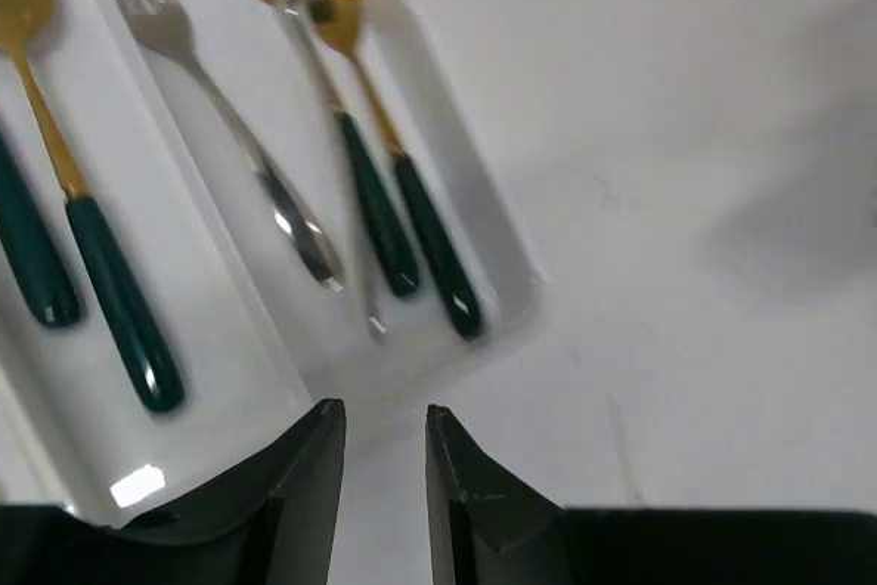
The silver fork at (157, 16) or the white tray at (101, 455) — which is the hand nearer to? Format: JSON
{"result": "white tray"}

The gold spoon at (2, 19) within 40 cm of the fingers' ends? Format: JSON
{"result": true}

